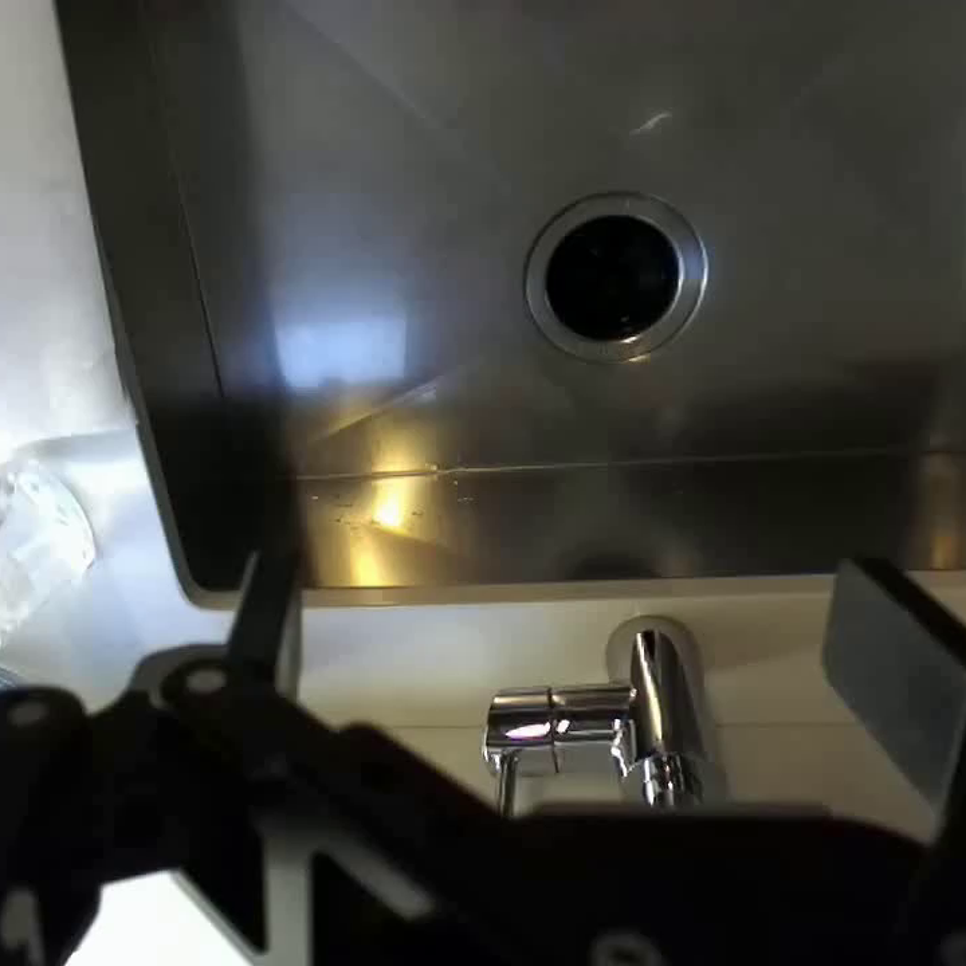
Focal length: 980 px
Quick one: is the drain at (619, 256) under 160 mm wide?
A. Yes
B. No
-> A. Yes
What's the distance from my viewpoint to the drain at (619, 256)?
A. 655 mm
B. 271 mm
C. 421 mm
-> A. 655 mm
